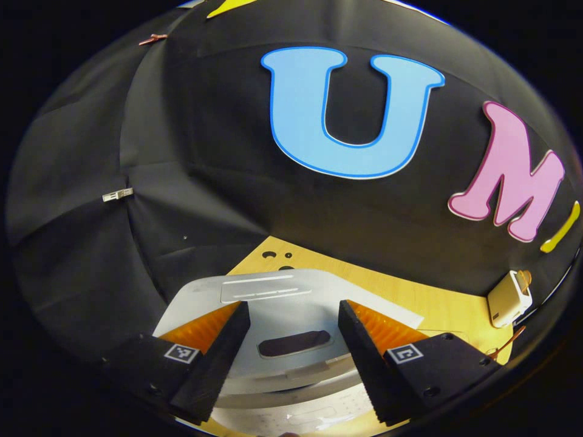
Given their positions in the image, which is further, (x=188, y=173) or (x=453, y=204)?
(x=188, y=173)

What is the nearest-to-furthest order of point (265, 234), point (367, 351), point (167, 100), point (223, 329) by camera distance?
point (367, 351) < point (223, 329) < point (167, 100) < point (265, 234)

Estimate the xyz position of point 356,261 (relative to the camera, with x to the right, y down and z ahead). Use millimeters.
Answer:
(203, 153, 566)

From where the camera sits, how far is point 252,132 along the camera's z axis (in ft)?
1.271

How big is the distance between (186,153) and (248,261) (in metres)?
0.430

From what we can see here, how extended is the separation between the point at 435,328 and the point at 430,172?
1.666ft

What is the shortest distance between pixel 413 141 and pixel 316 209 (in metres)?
0.285

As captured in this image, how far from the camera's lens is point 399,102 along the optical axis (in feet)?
0.772

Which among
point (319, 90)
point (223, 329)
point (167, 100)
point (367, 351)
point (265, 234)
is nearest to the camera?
point (367, 351)

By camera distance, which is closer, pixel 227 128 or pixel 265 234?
pixel 227 128

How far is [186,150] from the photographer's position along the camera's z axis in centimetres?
48.4

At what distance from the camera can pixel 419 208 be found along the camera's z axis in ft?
1.151

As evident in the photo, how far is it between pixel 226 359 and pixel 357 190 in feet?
1.285

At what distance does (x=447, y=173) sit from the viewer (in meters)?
0.274

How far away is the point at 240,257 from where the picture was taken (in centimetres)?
74.6

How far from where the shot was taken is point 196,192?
0.568 m

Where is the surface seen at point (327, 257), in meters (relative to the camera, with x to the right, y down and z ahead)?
(0.119, 0.149, 0.631)

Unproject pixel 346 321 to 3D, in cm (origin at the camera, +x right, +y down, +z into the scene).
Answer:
(4.1, 8.7, 12.2)

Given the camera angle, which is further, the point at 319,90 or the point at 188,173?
the point at 188,173

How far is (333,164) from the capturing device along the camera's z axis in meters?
0.363

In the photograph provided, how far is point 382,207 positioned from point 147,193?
26.47 inches

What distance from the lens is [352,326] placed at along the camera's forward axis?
0.106 m

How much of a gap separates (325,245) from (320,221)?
4.33 inches
